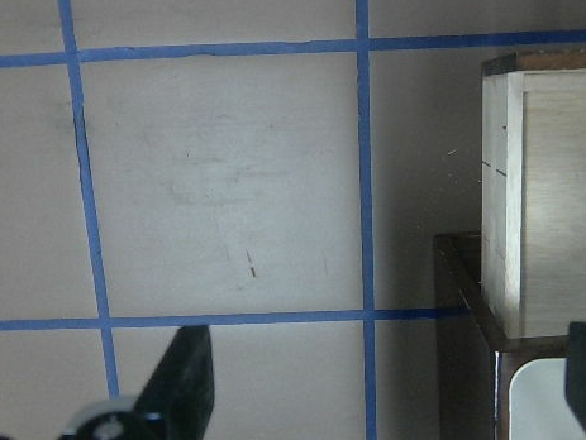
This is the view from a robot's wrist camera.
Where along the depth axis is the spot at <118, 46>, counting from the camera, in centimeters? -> 49.2cm.
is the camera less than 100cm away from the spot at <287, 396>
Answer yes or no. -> yes
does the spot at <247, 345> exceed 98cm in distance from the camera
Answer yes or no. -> no
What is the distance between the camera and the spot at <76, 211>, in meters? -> The depth is 0.533m.
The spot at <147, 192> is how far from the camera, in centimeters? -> About 52.3cm.
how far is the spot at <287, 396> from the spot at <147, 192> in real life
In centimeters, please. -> I'd say 22.6cm.
